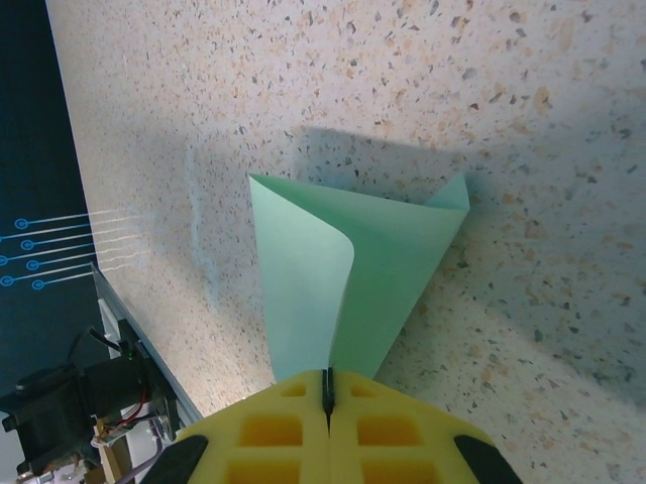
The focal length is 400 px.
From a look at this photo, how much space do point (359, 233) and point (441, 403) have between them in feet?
0.214

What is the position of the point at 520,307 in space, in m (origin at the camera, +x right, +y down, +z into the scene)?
(0.051, 0.016, 0.101)

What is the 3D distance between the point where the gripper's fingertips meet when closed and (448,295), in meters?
0.048

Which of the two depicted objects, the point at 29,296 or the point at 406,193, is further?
the point at 29,296

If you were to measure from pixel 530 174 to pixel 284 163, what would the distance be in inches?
4.09

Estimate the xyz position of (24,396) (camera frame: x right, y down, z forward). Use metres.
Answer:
(-0.303, 0.153, 0.396)

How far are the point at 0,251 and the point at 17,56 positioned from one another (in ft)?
0.995

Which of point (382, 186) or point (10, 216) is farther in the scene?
point (10, 216)

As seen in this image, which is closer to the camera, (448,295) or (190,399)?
(448,295)

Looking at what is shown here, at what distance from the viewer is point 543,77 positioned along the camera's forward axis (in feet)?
0.282

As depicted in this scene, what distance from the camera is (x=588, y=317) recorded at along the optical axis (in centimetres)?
8.9

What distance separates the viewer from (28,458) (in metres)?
0.378

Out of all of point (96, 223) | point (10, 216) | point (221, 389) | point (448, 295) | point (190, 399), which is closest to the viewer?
point (448, 295)

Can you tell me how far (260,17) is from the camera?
0.528 feet

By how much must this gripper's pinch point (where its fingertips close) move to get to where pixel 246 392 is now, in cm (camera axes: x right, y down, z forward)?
(-5.3, 6.2, 16.7)

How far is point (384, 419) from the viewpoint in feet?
0.231

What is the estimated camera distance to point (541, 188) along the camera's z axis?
0.091 metres

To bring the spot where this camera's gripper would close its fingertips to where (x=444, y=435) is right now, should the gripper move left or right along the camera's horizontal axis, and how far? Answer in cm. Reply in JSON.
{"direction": "right", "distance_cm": 1.8}

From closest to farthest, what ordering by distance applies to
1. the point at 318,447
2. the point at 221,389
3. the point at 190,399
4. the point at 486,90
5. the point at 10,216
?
the point at 318,447
the point at 486,90
the point at 221,389
the point at 190,399
the point at 10,216

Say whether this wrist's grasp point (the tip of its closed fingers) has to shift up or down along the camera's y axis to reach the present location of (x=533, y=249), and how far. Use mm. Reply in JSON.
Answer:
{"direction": "up", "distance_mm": 34}

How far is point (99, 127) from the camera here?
0.439 metres

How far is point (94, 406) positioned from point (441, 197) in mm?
472

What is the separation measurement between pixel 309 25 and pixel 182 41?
0.120 meters

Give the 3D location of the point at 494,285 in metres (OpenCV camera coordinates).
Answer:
(0.046, 0.011, 0.106)

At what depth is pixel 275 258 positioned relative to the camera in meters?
0.138

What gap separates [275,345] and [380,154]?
0.080 meters

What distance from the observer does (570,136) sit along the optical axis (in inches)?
3.32
